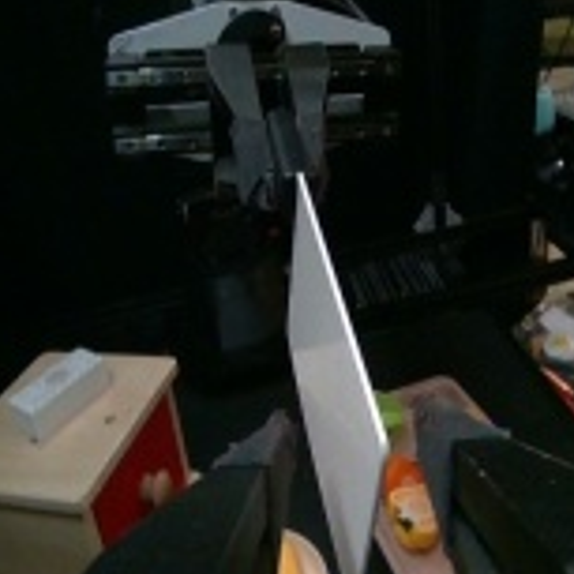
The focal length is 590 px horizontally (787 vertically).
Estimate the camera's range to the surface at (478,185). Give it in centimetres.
87
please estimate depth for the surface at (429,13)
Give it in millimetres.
811
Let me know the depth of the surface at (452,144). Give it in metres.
0.89
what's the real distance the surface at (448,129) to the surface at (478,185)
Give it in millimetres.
79
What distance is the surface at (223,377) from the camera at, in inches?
28
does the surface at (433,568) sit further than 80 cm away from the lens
no
